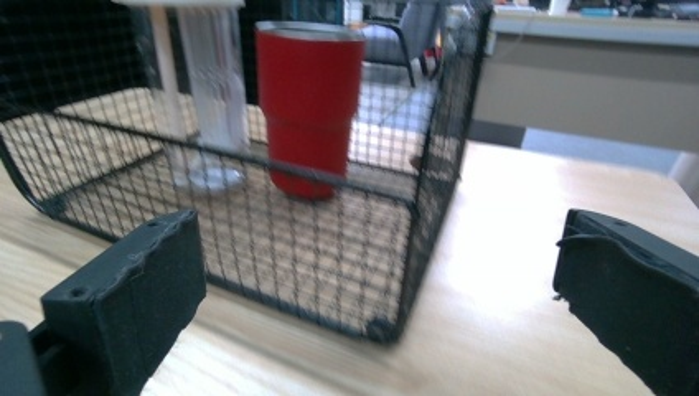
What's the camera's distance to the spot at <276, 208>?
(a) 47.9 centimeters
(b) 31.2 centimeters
(b)
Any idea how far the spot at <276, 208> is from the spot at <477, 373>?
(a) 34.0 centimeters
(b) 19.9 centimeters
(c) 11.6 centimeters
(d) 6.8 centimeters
(b)
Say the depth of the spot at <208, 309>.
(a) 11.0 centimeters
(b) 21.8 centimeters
(b)
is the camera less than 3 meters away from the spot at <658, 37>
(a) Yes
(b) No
(a)
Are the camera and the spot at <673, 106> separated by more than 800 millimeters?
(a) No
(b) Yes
(b)
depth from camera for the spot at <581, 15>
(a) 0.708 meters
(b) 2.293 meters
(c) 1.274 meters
(c)
